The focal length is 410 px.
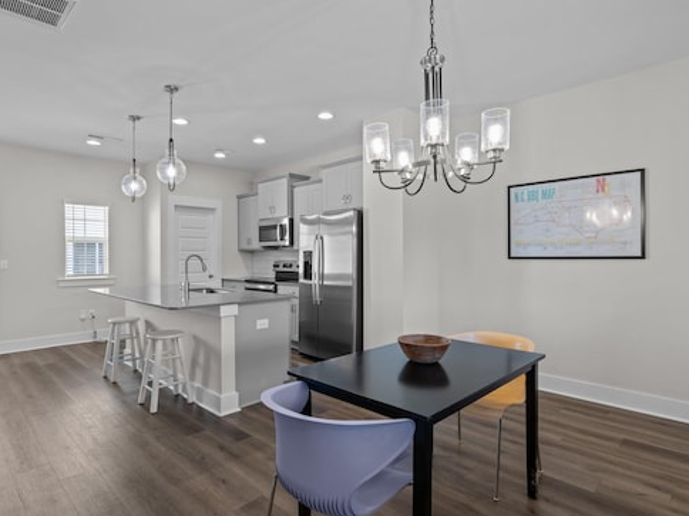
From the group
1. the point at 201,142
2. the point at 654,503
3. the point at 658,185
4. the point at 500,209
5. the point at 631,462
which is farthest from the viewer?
the point at 201,142

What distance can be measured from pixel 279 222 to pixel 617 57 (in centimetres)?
420

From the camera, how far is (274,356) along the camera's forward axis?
3679mm

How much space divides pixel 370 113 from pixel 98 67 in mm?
2445

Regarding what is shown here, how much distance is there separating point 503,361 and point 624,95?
8.86 ft

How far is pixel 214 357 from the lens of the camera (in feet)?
11.0

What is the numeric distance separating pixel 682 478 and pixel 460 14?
2989mm

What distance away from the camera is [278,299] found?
361 cm

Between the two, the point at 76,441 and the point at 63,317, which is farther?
the point at 63,317

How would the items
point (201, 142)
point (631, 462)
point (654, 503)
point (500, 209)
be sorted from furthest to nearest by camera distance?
point (201, 142) > point (500, 209) > point (631, 462) > point (654, 503)

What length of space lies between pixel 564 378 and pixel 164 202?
5449 millimetres

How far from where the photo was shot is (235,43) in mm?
2807

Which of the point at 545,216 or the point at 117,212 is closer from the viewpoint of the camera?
the point at 545,216

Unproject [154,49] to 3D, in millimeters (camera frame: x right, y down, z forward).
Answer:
(-1348, -1481, 2836)

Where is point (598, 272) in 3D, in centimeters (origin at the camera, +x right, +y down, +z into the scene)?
(214, 12, 355)

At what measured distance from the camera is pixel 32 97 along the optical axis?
3590 mm

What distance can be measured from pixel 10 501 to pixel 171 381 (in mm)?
1579

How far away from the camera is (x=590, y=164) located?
11.8 feet

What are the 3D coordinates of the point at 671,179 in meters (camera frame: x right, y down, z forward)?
(2.49, -0.60, 3.24)

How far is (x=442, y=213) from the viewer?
4.54 metres

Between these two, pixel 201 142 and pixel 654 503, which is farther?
pixel 201 142

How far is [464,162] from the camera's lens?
212 cm

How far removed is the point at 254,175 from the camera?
708 cm
